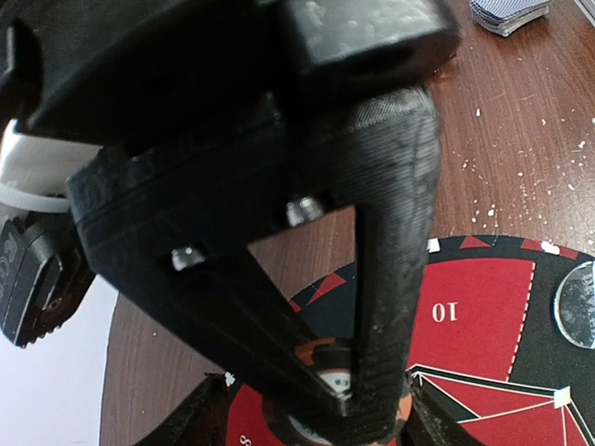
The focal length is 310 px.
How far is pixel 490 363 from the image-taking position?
17.9cm

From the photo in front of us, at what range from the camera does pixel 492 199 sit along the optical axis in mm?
221

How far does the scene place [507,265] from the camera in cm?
19.7

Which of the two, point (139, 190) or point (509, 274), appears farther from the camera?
point (509, 274)

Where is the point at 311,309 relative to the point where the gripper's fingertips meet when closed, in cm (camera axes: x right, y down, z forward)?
(0.4, 1.5, 17.2)

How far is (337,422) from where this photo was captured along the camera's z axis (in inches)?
2.54

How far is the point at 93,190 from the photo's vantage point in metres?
0.04

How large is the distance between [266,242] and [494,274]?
21.7 centimetres

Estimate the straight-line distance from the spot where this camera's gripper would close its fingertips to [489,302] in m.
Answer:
0.17

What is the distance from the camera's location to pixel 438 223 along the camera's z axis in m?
0.24

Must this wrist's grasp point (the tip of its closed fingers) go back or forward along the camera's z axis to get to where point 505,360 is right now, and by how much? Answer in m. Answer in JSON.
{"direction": "forward", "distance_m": 0.081}

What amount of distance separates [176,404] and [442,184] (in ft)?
1.20

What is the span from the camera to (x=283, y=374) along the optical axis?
0.197 ft

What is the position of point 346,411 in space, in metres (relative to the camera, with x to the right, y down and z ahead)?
(0.009, 0.042, 0.065)

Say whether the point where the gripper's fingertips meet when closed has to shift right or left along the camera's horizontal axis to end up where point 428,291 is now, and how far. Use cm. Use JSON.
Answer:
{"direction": "right", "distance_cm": 9.1}

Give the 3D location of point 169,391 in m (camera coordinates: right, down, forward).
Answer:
(-0.163, 0.190, 0.316)

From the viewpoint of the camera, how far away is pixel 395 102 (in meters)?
0.04

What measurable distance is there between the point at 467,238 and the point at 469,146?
0.09 metres

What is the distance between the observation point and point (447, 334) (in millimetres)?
203

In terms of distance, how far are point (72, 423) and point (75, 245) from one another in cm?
51.2

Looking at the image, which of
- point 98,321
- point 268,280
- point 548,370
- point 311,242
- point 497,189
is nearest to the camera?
point 268,280

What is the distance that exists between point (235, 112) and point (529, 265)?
23.0cm

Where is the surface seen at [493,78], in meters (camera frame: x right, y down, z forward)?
(0.190, -0.157, 0.253)

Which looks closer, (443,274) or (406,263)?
(406,263)

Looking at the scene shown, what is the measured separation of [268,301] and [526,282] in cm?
19.9

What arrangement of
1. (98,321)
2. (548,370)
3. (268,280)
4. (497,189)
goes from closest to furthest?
(268,280) < (548,370) < (497,189) < (98,321)

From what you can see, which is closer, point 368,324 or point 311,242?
point 368,324
